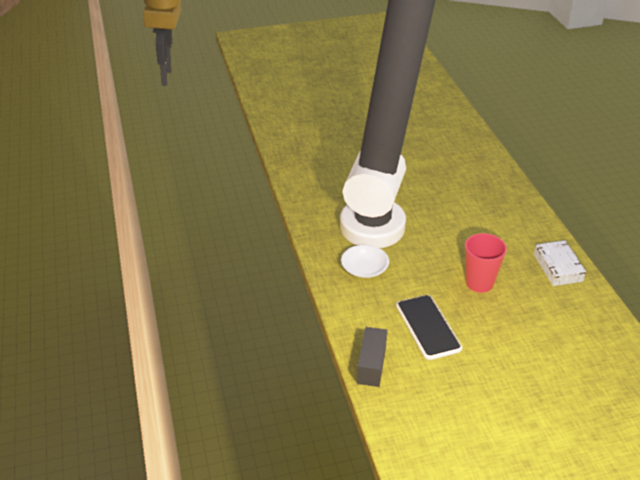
Query: the bowl at (365, 261) how wide
(Unit: m)
Result: 0.09 m
Query: For my lab report, what is the width of the cup at (483, 269)? (Unit: m)
Result: 0.07 m
Query: Roughly how long would you say the cup at (483, 269) is? (Unit: m)
Result: 0.11 m
Query: How far does the phone at (428, 327) lie from the point of view of this shot? (Unit: m)
Result: 1.50 m
